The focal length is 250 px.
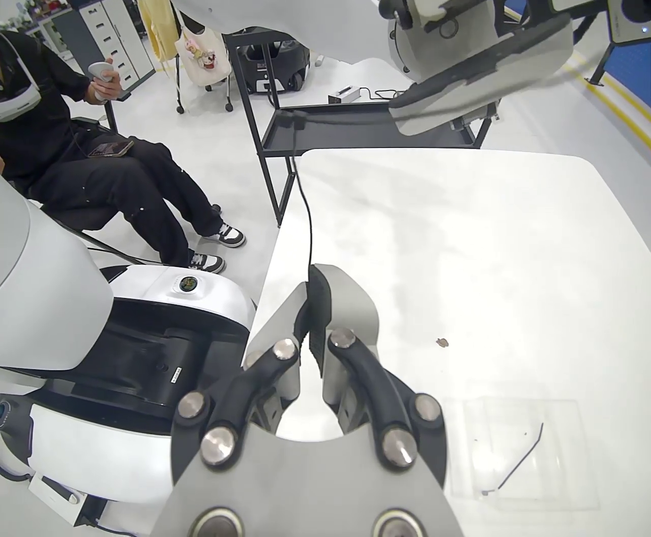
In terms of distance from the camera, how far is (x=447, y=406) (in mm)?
258

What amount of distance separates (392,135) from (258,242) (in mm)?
678

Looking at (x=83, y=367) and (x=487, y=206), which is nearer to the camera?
(x=487, y=206)

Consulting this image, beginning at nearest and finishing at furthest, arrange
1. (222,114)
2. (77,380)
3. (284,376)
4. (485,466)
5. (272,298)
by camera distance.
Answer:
(284,376) → (485,466) → (272,298) → (77,380) → (222,114)

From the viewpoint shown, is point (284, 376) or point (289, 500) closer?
point (289, 500)

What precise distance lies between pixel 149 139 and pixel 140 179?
1.261 meters

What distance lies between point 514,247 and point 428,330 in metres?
0.199

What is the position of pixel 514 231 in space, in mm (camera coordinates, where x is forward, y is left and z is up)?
(366, -311, 61)

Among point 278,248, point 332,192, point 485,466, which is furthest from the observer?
point 332,192

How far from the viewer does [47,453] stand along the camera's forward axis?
18.02 inches

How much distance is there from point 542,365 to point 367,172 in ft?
1.296

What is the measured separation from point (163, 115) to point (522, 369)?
248.5 cm

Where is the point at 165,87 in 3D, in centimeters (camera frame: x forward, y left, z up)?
(213.2, 135.4, 167.3)

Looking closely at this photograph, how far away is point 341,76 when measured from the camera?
6.177ft

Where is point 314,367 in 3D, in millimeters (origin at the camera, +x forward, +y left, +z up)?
(292, 1, -114)

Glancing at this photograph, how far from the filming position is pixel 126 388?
1.937 feet

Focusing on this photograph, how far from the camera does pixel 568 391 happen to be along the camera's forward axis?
0.819 feet

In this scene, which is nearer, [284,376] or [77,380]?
[284,376]

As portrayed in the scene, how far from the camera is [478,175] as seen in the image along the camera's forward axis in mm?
439

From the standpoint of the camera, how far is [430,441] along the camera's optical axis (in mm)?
61

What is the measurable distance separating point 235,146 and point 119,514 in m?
1.684

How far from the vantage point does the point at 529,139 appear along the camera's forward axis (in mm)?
1359

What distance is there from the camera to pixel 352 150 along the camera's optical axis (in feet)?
1.696
